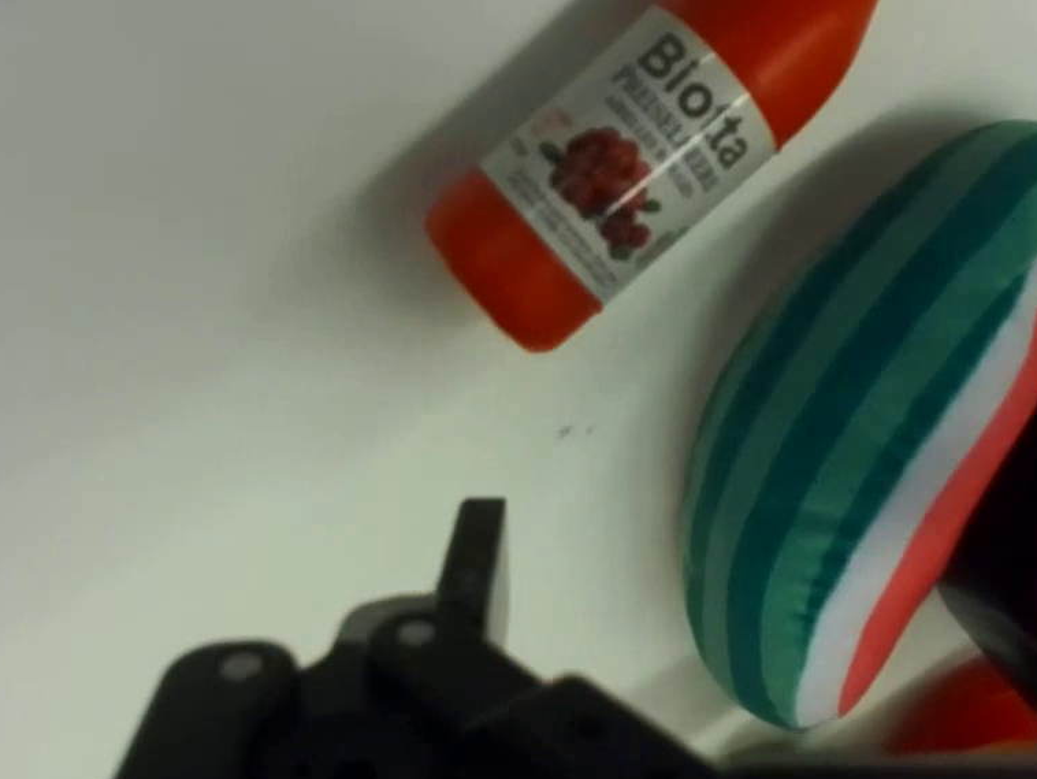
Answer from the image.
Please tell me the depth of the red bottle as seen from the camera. roughly 152 mm
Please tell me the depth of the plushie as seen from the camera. roughly 172 mm
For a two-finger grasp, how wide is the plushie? roughly 51 mm
